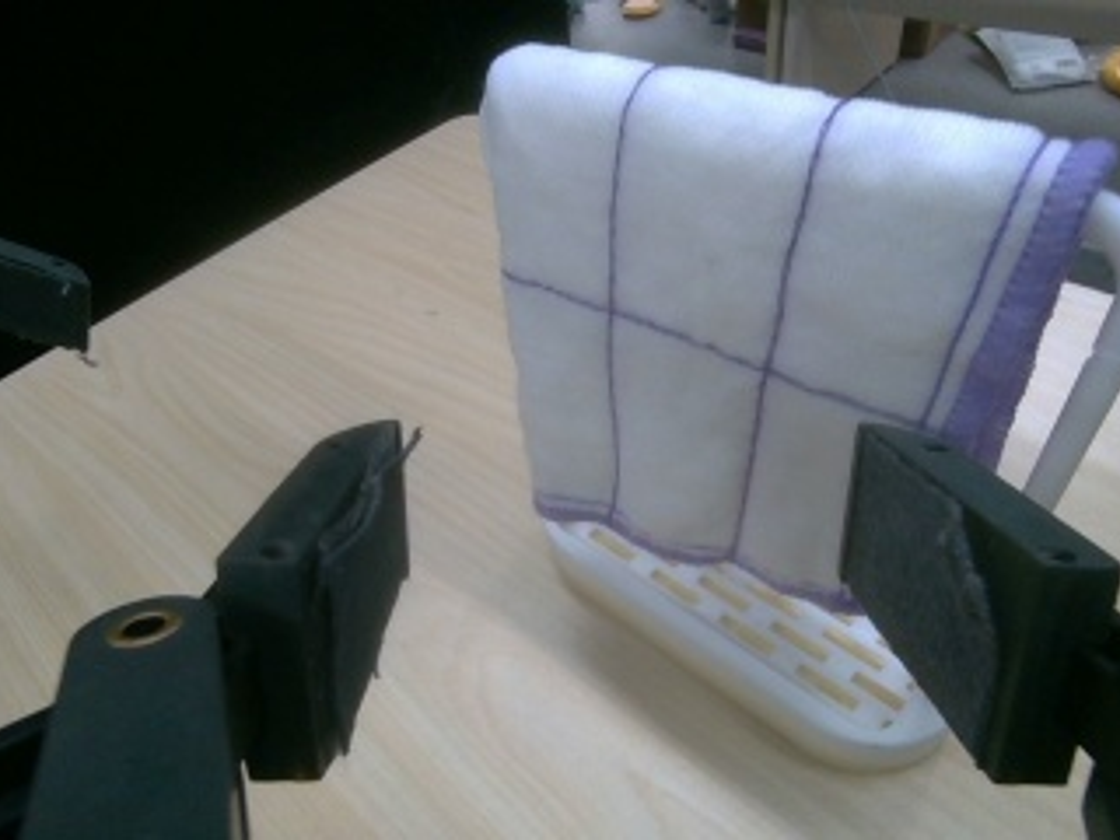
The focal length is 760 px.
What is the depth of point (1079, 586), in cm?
6.7
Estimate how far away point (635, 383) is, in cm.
20.9
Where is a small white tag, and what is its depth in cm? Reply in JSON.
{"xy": [1044, 61], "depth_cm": 172.6}
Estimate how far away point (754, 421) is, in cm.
19.0
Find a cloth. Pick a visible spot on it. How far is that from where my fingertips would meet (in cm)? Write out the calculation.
Where the fingertips would meet: pixel (615, 464), depth ≈ 11.2 cm
Cloth: pixel (785, 253), depth ≈ 15.7 cm
Forward = object depth - fingertip depth = 15.7 - 11.2 = 4.5 cm
Right of the fingertips ≈ 3.9 cm
Down from the fingertips ≈ -4.1 cm
Total distance = √(forward² + right² + down²) = √(4.5² + 3.9² + (-4.1)²) = 7.2 cm
